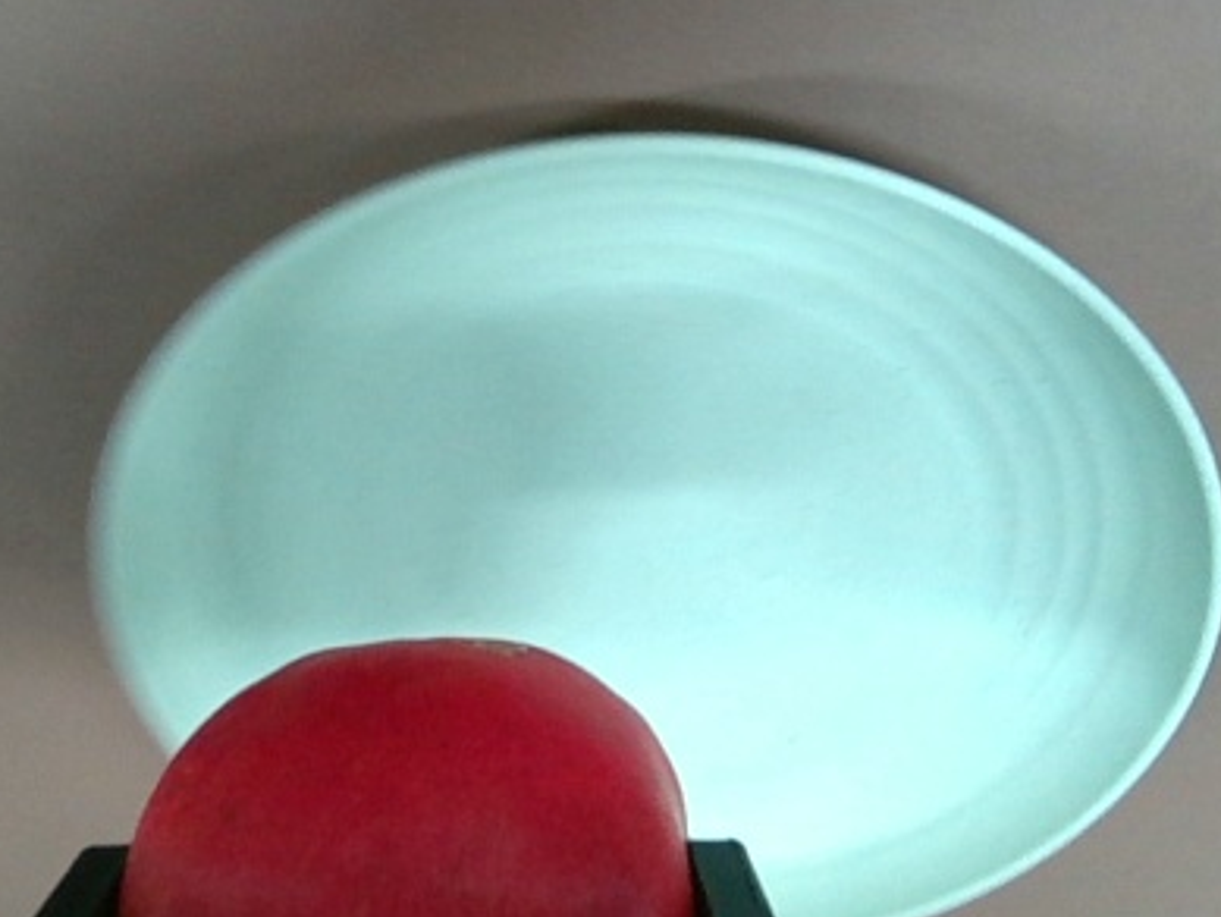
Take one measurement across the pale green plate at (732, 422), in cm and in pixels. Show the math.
True span ≈ 21.6 cm
Opposite edges: (166, 340), (1203, 675)
Span in pixels = √((1203 − 166)² + (675 − 340)²) = 1090 px
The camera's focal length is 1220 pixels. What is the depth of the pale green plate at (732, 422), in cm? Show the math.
Depth = focal length × true span / span in pixels = 1220 × 21.6 / 1090 = 24.2 cm
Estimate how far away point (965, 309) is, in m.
0.22
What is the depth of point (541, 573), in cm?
26.8
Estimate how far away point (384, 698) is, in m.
0.14
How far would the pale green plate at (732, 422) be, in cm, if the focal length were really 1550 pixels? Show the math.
Depth = focal length × true span / span in pixels = 1550 × 21.6 / 1090 = 30.7 cm
